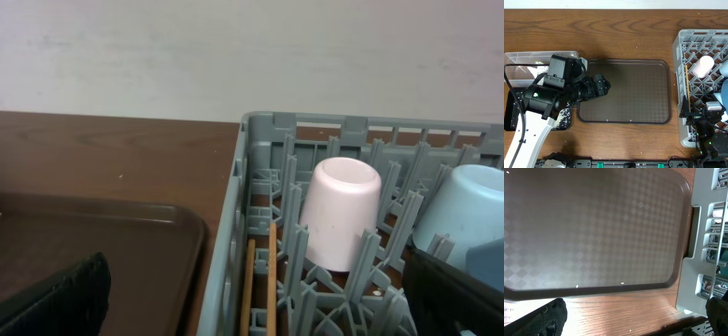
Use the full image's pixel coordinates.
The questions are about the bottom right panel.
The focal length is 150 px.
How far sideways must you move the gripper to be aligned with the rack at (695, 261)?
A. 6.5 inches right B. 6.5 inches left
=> A
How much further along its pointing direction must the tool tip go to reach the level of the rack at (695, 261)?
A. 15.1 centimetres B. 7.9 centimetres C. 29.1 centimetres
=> C
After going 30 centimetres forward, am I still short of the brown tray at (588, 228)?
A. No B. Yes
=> A
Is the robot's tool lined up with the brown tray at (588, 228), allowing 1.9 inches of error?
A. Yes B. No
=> B
